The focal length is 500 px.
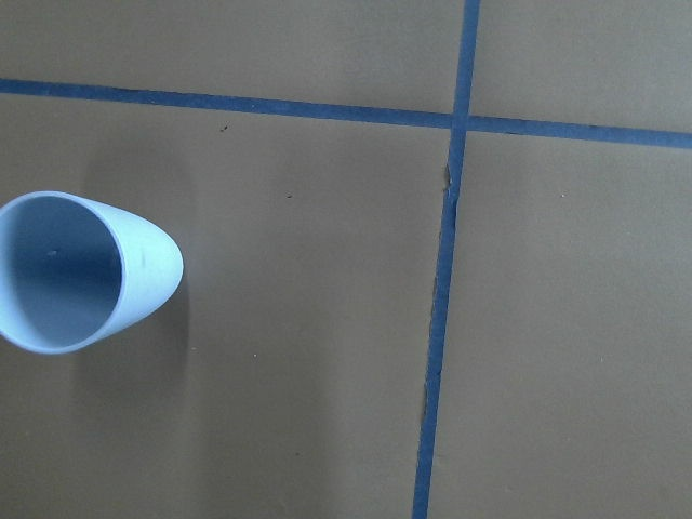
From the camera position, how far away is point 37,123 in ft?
1.14

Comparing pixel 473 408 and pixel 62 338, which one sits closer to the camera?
pixel 62 338

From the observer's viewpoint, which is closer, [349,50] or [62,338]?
[62,338]

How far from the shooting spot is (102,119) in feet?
1.14

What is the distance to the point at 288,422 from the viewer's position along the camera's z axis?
342 millimetres

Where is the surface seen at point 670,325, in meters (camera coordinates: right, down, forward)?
(0.213, 0.045, 0.329)

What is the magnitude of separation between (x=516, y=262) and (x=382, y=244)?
0.295 feet

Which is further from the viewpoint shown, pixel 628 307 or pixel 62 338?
pixel 628 307

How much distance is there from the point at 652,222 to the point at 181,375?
33.3 cm

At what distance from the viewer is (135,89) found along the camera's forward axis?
34.5 centimetres

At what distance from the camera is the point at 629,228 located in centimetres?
32.9

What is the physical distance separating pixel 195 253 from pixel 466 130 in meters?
0.20

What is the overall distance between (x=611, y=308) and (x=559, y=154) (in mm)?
108

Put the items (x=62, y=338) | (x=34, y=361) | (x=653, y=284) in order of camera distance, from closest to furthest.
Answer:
1. (x=62, y=338)
2. (x=653, y=284)
3. (x=34, y=361)

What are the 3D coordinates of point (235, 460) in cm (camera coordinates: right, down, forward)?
(-7.7, 13.9, 34.5)

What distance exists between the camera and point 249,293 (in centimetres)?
34.3

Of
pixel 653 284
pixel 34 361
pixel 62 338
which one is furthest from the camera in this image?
pixel 34 361

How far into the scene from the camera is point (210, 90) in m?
0.34

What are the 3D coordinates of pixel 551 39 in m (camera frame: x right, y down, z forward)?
(0.135, -0.145, 0.331)

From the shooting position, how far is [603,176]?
1.082 feet

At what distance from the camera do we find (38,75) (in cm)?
34.8

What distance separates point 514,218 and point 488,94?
8.5 centimetres

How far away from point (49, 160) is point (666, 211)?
420 mm
